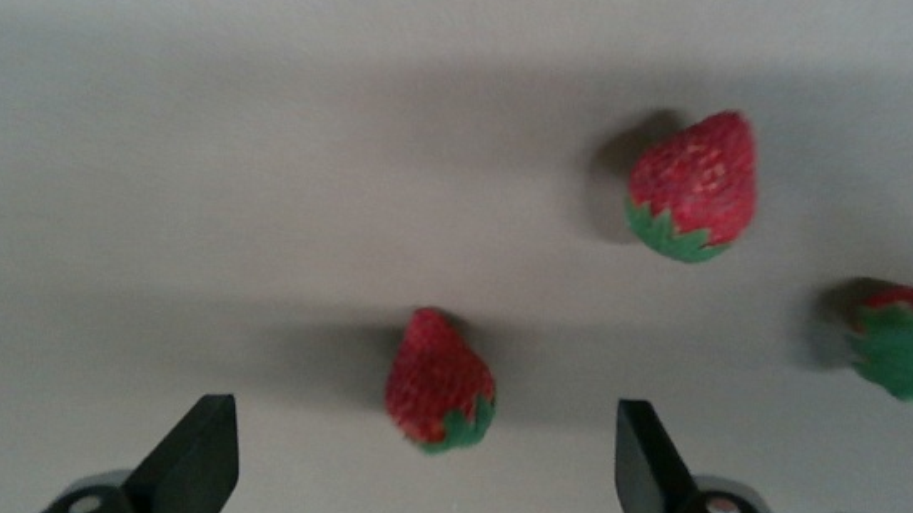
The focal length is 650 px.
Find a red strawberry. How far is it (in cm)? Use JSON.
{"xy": [439, 388], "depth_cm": 17.9}
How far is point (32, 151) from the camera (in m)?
0.181
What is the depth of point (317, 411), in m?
0.206
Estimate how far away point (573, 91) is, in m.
0.177
